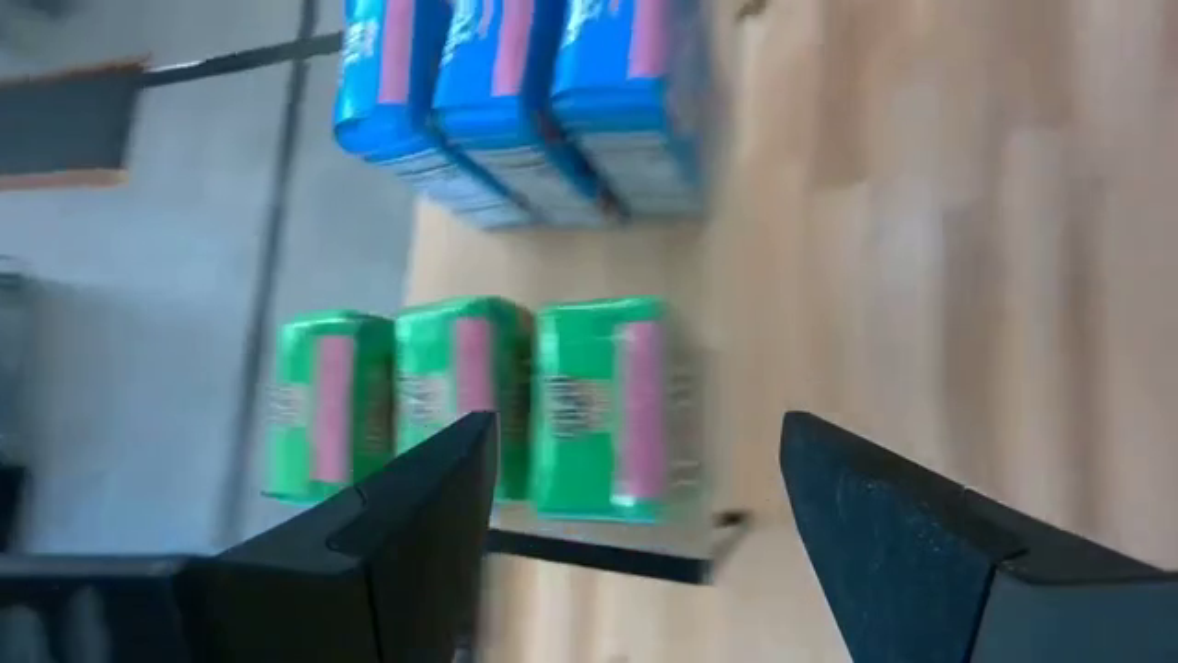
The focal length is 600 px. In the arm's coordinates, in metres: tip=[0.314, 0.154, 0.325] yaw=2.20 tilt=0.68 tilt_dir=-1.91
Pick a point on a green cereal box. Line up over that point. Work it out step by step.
Green cereal box: at (464, 337)
Going straight down, the gripper lands at: (814, 451)
Offset right in the picture ≈ -0.087 m
Offset up in the picture ≈ 0.037 m
Picture right, in the arm's axes = (cos(yaw), sin(yaw)) = (cos(2.20), sin(2.20)) = (-0.589, 0.808)
Picture up, in the arm's axes = (-sin(yaw), cos(yaw)) = (-0.808, -0.589)
Move = offset right · picture right + offset up · picture up = -0.087 · (-0.589, 0.808) + 0.037 · (-0.808, -0.589) = (0.021, -0.092) m
New position = tip + move = (0.314, 0.154) + (0.021, -0.092) = (0.335, 0.062) m
Distance to move = √(0.021² + (-0.092)²) = 0.094 m
Lined up already (within 0.02 m)? 0.094 ≥ 0.02, so no
